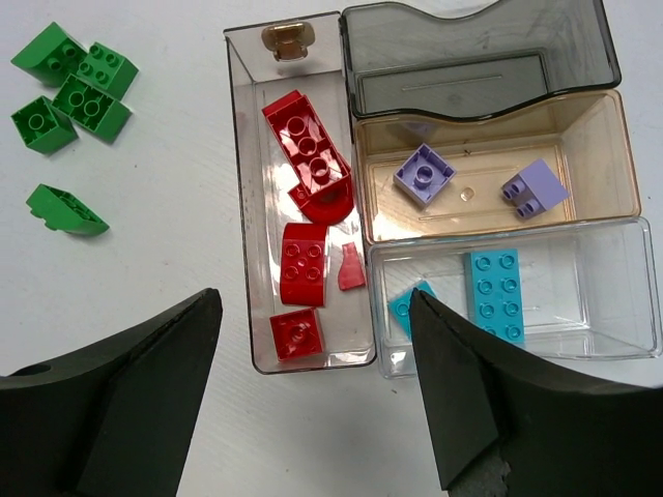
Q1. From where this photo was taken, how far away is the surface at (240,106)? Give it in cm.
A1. 28.4cm.

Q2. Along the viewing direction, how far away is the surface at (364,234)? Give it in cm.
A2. Approximately 24.9cm.

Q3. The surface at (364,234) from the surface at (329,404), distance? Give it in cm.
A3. Around 13.5cm.

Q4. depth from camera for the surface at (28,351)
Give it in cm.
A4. Approximately 32.5cm.

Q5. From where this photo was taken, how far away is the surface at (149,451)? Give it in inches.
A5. Close to 3.7in.

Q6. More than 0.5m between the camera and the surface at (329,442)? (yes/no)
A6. no

